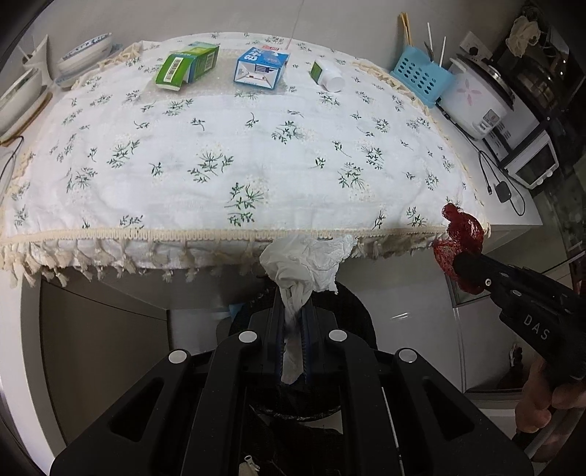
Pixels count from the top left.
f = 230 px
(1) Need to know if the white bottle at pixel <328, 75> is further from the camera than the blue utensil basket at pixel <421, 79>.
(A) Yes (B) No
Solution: (B)
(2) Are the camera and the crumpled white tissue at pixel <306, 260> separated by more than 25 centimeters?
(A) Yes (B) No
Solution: (B)
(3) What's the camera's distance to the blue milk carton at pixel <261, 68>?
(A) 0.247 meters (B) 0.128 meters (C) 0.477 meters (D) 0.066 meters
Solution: (A)
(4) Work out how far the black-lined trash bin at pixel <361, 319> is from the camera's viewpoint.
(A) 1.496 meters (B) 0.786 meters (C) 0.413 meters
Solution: (C)
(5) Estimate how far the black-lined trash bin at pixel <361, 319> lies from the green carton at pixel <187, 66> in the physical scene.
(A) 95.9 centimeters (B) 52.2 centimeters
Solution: (B)
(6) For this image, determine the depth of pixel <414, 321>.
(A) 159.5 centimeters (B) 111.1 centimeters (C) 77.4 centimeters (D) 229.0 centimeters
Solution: (B)
